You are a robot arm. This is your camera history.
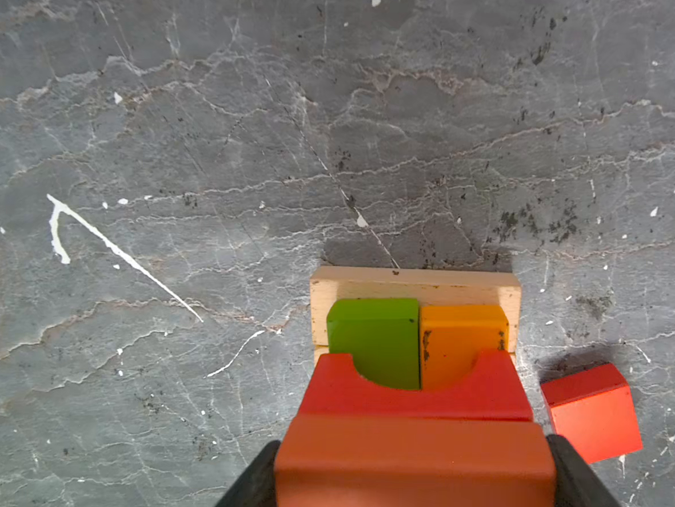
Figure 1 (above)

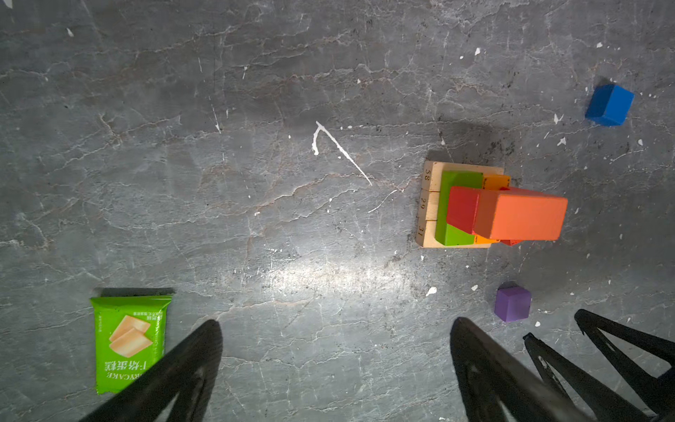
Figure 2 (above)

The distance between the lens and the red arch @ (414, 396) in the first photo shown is 10 centimeters.
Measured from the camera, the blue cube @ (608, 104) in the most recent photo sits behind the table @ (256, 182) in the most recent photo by 4 centimeters.
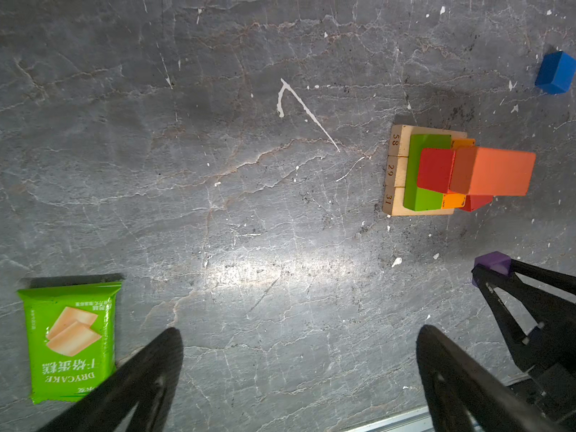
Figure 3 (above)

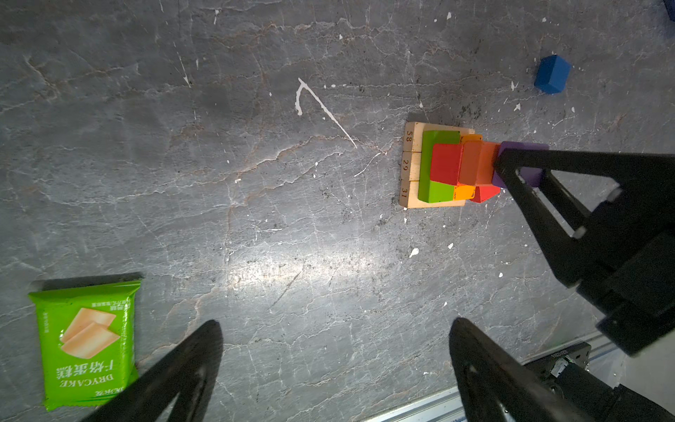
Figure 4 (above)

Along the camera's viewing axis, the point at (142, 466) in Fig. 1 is 20 centimeters out.
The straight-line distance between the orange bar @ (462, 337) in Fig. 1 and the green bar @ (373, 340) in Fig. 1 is 3 centimeters.
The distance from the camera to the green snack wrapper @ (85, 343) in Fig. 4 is 15 centimeters.
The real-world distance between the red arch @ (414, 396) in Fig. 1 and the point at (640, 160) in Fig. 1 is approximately 11 centimeters.
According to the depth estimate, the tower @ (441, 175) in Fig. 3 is 17 centimeters from the camera.
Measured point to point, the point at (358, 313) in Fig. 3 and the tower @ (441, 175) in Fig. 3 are 15 centimeters apart.
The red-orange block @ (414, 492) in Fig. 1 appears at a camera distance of 8 centimeters.
